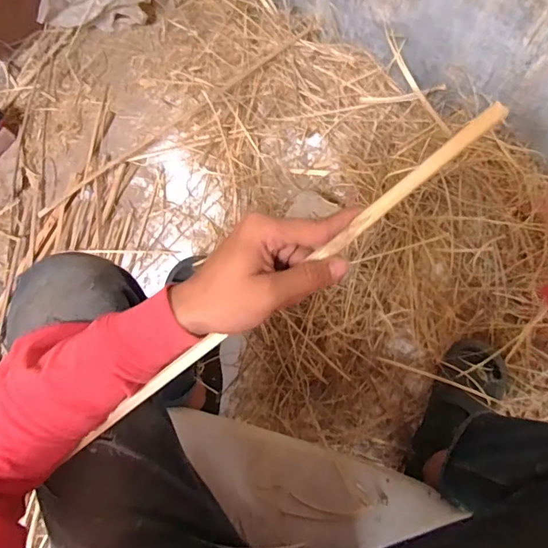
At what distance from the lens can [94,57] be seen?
1077 millimetres

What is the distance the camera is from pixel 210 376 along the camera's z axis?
802 millimetres

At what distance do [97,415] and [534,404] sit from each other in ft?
2.590

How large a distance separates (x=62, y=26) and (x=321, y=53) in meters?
0.614

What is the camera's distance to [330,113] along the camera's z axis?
3.277ft

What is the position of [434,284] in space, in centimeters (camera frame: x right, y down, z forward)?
(33.1, 2.2, 90.6)

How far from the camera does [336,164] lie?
38.52 inches

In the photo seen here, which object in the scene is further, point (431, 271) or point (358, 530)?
point (431, 271)

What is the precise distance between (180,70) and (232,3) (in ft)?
0.640

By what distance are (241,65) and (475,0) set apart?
0.503m

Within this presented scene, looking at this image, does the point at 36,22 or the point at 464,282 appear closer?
the point at 464,282

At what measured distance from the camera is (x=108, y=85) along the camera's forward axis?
1.059m

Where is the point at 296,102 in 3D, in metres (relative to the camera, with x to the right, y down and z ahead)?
(0.051, -0.389, 1.017)

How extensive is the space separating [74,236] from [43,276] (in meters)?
0.595

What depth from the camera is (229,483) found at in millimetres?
613

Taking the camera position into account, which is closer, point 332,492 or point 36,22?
point 332,492

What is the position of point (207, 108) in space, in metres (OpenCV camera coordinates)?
(-0.149, -0.373, 1.015)

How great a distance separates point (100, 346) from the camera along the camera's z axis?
0.330m

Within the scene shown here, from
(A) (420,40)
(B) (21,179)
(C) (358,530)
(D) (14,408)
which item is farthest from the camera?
(B) (21,179)

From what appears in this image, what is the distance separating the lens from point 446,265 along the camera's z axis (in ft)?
3.009

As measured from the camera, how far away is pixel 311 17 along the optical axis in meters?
0.985

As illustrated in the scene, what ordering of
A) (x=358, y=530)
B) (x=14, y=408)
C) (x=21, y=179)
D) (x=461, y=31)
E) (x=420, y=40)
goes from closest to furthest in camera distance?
1. (x=14, y=408)
2. (x=358, y=530)
3. (x=461, y=31)
4. (x=420, y=40)
5. (x=21, y=179)

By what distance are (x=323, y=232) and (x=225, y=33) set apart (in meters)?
0.880
